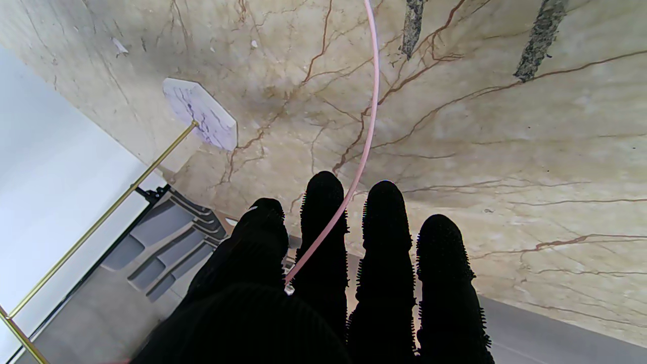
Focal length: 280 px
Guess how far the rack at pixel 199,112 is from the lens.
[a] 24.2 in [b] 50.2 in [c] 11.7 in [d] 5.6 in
[c]

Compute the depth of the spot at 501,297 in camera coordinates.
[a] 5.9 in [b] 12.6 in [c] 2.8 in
[b]

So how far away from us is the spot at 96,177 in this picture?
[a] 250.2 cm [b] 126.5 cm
[b]

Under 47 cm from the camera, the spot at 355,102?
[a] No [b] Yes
[b]

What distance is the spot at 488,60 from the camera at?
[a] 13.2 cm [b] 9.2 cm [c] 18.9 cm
[a]

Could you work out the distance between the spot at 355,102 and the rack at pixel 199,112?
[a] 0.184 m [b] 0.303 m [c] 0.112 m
[a]

